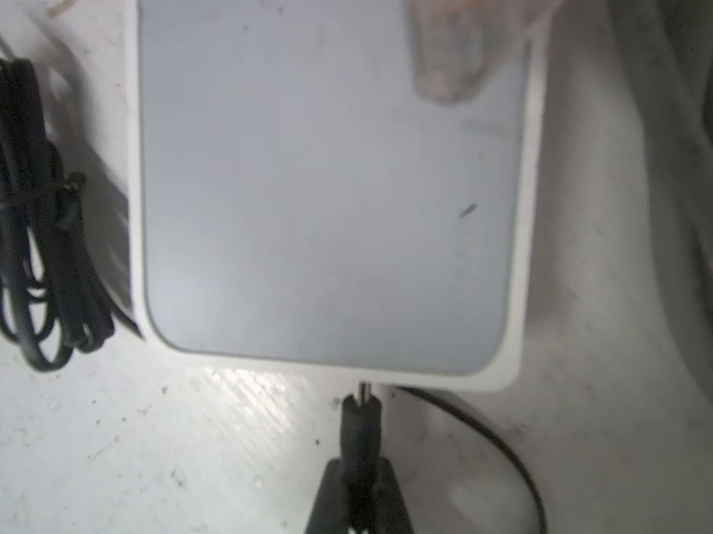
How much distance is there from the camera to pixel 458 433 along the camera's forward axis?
3.76 inches

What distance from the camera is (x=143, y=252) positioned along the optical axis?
0.079 metres

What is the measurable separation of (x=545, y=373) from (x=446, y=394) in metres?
0.022

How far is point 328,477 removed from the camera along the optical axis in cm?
8.8

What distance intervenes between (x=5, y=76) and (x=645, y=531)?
0.167 meters

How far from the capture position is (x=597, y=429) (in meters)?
0.091

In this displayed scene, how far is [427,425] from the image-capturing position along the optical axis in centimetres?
9.6

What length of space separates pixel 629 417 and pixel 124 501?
4.90 inches

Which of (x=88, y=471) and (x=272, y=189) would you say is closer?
(x=272, y=189)

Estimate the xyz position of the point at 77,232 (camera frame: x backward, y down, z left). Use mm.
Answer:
(-91, -7, 62)

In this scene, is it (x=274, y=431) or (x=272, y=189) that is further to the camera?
(x=274, y=431)

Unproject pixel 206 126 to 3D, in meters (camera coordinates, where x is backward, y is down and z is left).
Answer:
(-0.075, -0.025, 0.028)

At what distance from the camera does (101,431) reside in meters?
0.107

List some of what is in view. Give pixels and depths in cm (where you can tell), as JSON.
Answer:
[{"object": "clear connector", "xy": [466, 9]}, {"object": "black plug", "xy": [362, 423], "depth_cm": 8.6}, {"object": "tied black cord", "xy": [32, 204]}]

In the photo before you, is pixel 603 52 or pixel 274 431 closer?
pixel 603 52

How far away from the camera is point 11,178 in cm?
8.4

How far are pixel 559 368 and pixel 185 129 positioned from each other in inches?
3.55

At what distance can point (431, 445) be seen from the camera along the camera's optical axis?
0.097 m
